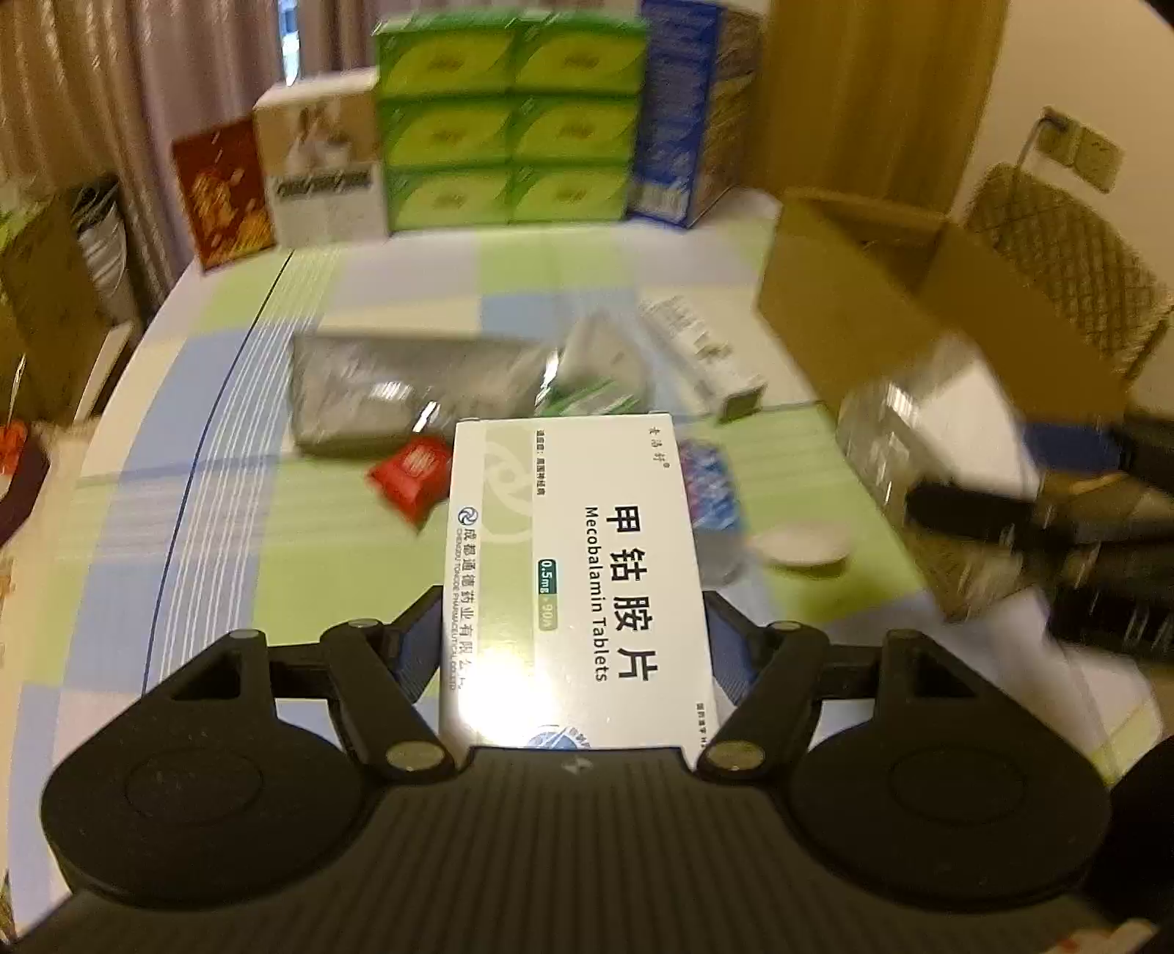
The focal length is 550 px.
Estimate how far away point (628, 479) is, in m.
0.153
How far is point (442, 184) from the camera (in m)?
0.499
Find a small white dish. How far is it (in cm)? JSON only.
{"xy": [804, 547], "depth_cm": 30.9}
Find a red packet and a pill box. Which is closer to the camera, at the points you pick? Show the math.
Red packet: at (412, 478), depth ≈ 30.0 cm
Pill box: at (580, 580), depth ≈ 13.6 cm
Depths: 13.6 < 30.0
Answer: pill box
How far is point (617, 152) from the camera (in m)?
0.505
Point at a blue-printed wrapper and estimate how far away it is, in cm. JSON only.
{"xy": [712, 485], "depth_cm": 28.6}
